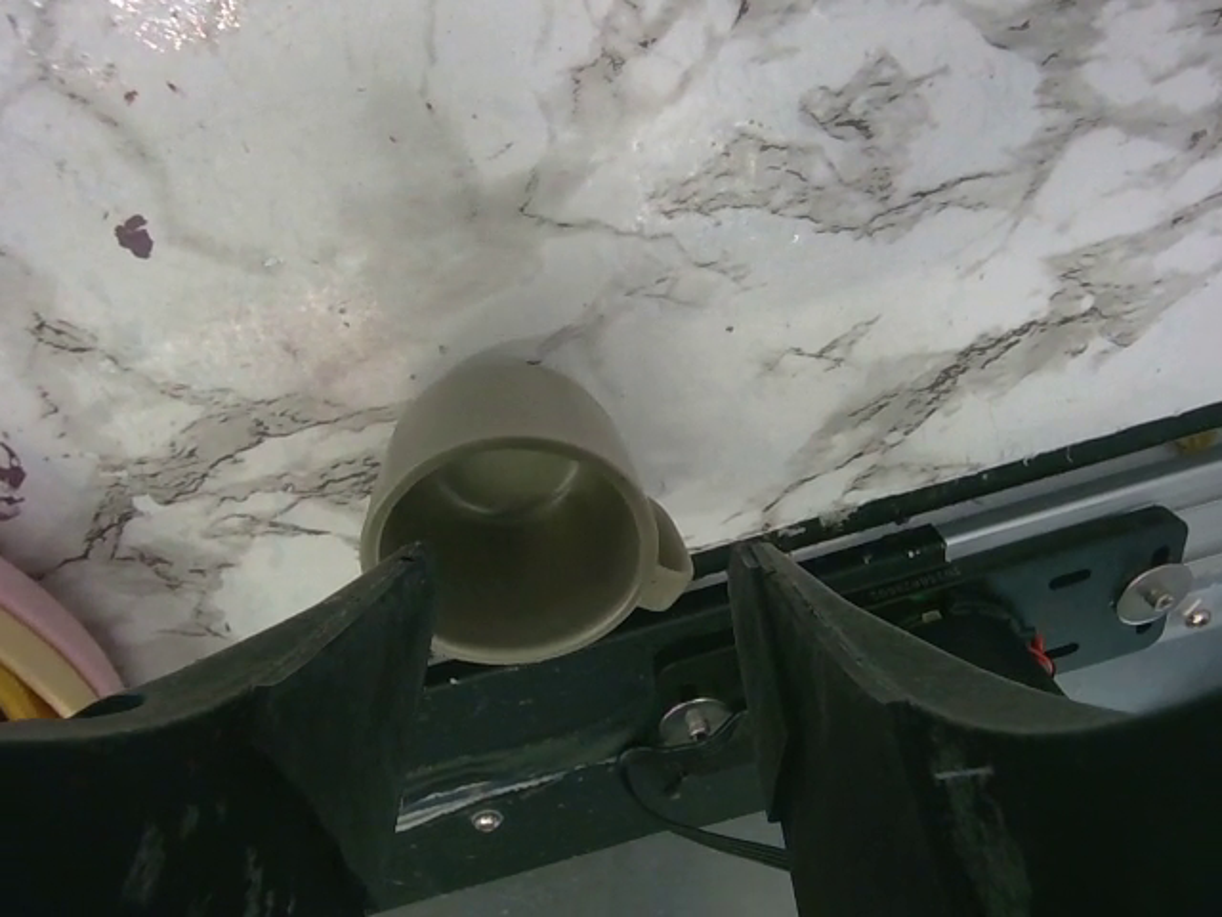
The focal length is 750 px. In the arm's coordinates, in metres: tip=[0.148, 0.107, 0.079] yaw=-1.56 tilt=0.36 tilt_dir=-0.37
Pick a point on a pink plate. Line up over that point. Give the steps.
Pink plate: pixel (23, 597)
Spot straight below the gripper: (560, 402)
Gap right in the picture ≈ -0.141 m
Gap up in the picture ≈ -0.031 m
Picture right, in the arm's axes = (cos(yaw), sin(yaw)) = (cos(-1.56), sin(-1.56)) = (0.011, -1.000)
Picture up, in the arm's axes = (-sin(yaw), cos(yaw)) = (1.000, 0.011)
Move = gap right × picture right + gap up × picture up = -0.141 × (0.011, -1.000) + (-0.031) × (1.000, 0.011) = (-0.033, 0.141) m
Goal = tip + move = (0.148, 0.107) + (-0.033, 0.141) = (0.115, 0.248) m
Distance to move = √((-0.033)² + 0.141²) = 0.145 m
Already lined up (within 0.02 m)? 0.145 ≥ 0.02, so no
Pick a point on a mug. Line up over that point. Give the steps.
Mug: pixel (506, 472)
Spot straight below the gripper: (560, 402)
Gap right in the picture ≈ -0.016 m
Gap up in the picture ≈ -0.018 m
Picture right, in the arm's axes = (cos(yaw), sin(yaw)) = (cos(-1.56), sin(-1.56)) = (0.011, -1.000)
Picture up, in the arm's axes = (-sin(yaw), cos(yaw)) = (1.000, 0.011)
Move = gap right × picture right + gap up × picture up = -0.016 × (0.011, -1.000) + (-0.018) × (1.000, 0.011) = (-0.018, 0.016) m
Goal = tip + move = (0.148, 0.107) + (-0.018, 0.016) = (0.130, 0.123) m
Distance to move = √((-0.018)² + 0.016²) = 0.024 m
Already lined up (within 0.02 m)? 0.024 ≥ 0.02, so no
